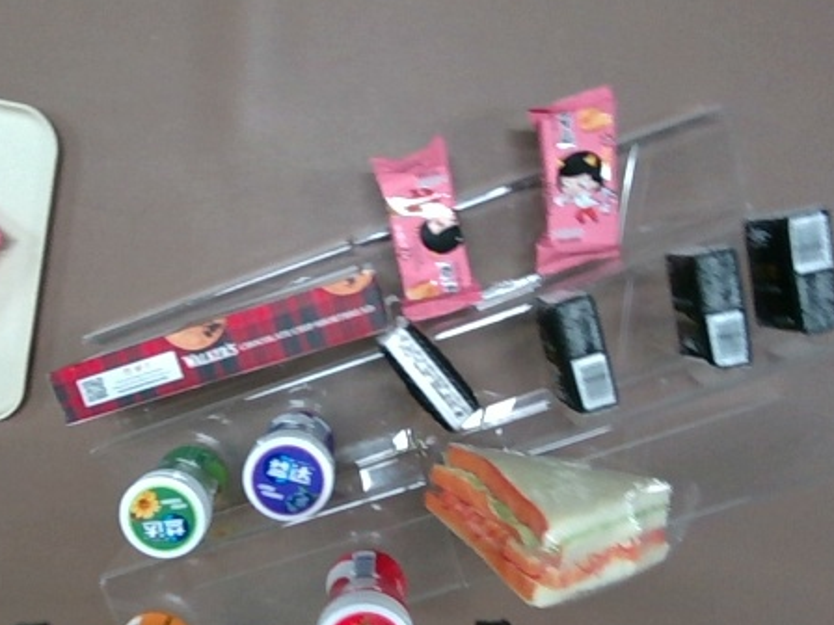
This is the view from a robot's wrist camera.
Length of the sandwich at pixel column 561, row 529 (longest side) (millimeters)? It's 146 millimeters long.
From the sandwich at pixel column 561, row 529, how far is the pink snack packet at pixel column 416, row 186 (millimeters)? Close to 268 millimeters.
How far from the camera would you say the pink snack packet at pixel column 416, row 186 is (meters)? That's 0.507 meters.
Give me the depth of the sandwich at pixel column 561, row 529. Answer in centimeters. It's 34.7 centimeters away.
